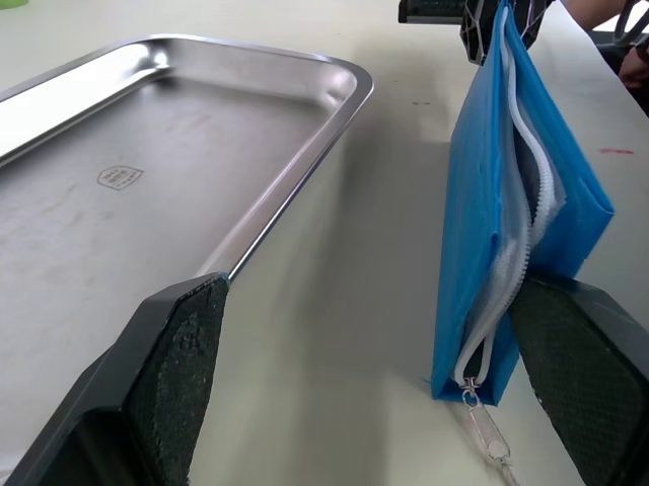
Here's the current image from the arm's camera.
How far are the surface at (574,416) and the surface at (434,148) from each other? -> The distance from the surface at (574,416) to the surface at (434,148) is 19.9cm.
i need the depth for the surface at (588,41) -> Measured from the camera, the surface at (588,41) is 37.6cm away.
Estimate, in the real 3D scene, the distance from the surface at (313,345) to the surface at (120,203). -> A straight line from the surface at (313,345) to the surface at (120,203) would be 14.2cm long.
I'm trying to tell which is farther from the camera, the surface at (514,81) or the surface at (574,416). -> Between the surface at (514,81) and the surface at (574,416), the greater distance from the camera belongs to the surface at (514,81).
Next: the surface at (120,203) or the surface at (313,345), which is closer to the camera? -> When the surface at (120,203) and the surface at (313,345) are compared by distance to the camera, the closer is the surface at (313,345).
